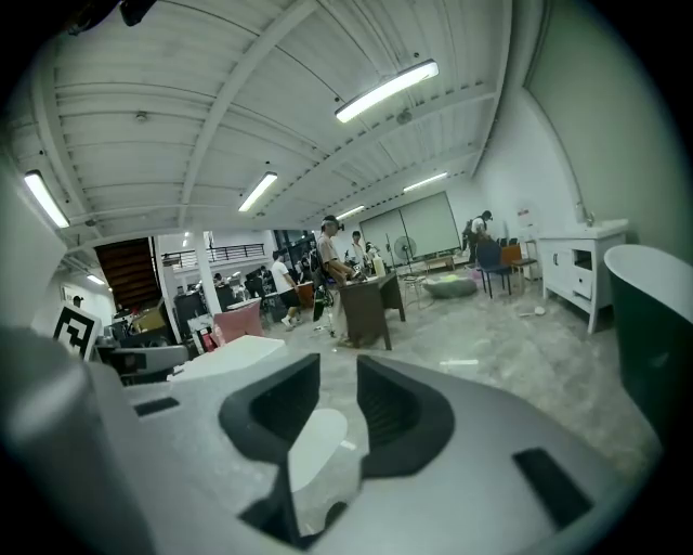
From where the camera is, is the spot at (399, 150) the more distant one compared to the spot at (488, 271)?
yes
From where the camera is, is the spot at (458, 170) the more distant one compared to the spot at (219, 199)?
yes
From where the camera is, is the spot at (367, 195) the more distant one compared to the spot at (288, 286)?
yes
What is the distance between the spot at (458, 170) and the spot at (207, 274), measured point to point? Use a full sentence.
In the real scene, the spot at (458, 170) and the spot at (207, 274) are separated by 6.87 meters, point to point.
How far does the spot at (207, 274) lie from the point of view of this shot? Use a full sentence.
From the viewpoint of this photo, the spot at (207, 274) is 2.94 meters away.
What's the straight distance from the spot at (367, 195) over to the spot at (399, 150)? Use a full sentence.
The real-world distance between the spot at (367, 195) and the spot at (399, 150) is approximately 1.70 meters.
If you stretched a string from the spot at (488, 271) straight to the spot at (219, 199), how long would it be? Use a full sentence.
As the crow flies, the spot at (488, 271) to the spot at (219, 199) is 4.82 meters.
